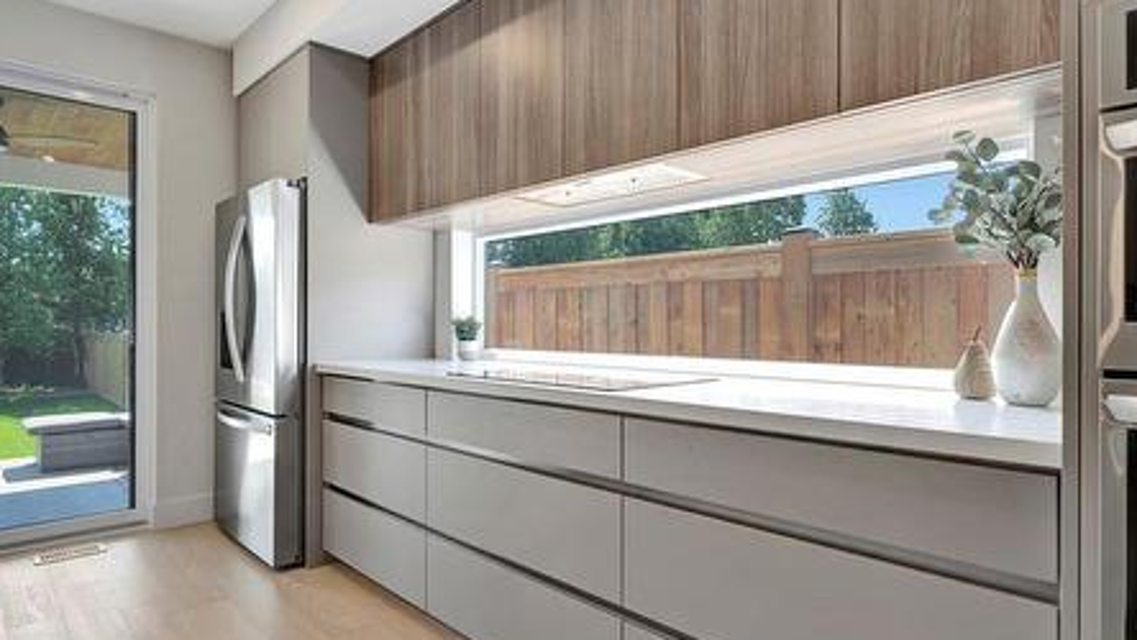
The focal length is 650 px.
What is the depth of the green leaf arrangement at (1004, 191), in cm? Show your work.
Edges: (948, 182), (1061, 230)
True size ≈ 26.1 cm
Size in the image = √((1061 - 948)² + (230 - 182)²) = 123 px
Distance = focal length × true size / size in the image = 650 × 26.1 / 123 = 137.9 cm
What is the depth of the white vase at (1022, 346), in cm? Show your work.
Edges: (1026, 269), (1026, 407)
True size ≈ 28.8 cm
Size in the image = 407 - 269 = 138 px
Distance = focal length × true size / size in the image = 650 × 28.8 / 138 = 135.7 cm
